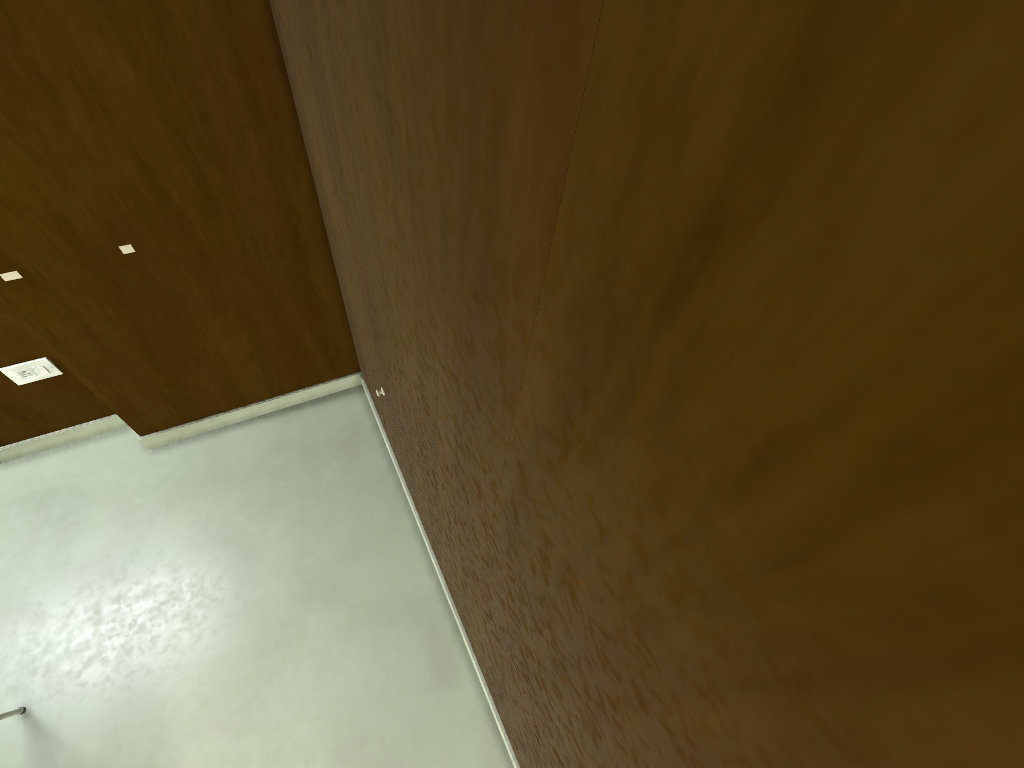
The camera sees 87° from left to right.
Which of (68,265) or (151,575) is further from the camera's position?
(151,575)

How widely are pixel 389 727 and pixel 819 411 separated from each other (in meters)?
2.07

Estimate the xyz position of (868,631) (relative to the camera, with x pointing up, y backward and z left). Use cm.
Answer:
(-9.9, -21.6, -14.2)

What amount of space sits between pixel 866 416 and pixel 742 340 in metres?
0.06

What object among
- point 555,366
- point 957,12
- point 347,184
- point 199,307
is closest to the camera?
point 957,12

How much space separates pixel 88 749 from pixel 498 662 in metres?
1.45

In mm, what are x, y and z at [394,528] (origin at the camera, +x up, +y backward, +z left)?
(-587, -2193, 477)

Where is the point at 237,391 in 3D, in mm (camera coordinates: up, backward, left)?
(-31, -2221, 1129)

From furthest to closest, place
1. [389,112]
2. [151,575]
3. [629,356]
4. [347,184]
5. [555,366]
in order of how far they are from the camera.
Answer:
[151,575]
[347,184]
[389,112]
[555,366]
[629,356]

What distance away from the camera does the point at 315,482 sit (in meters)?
2.26

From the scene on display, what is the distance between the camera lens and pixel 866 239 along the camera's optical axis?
0.17 meters

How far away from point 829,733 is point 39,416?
2.68m

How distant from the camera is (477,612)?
1.41 m

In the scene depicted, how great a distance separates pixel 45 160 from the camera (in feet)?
4.17

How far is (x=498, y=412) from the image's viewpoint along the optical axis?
1.977 ft

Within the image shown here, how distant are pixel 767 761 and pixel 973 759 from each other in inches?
6.23

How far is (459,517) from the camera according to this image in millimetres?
1143

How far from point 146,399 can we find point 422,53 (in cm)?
208.1

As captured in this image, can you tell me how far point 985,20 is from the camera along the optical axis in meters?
0.12

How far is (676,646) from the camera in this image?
0.38 meters

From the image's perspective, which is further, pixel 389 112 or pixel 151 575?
pixel 151 575

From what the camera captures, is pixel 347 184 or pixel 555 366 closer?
pixel 555 366

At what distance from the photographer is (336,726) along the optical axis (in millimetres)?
1821
